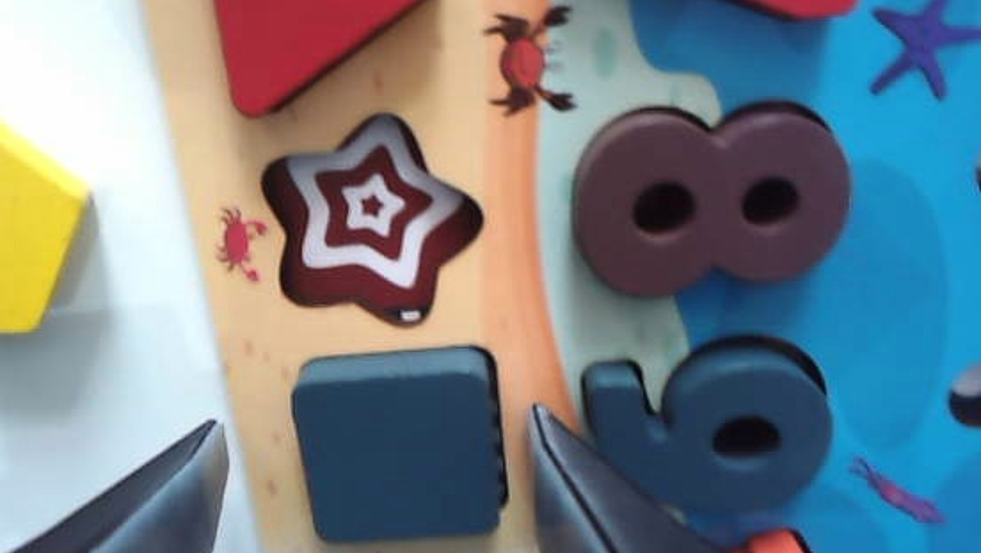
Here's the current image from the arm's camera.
[request] From fingertips to the tan puzzle board at (244, 329), what's the distance? Report lengths in cm.
[reply] 2.8cm.
[request] What is the lateral distance, with direction, from the gripper tips to the cube at (400, 443)? Report lengths in cm.
[reply] 0.5cm right.
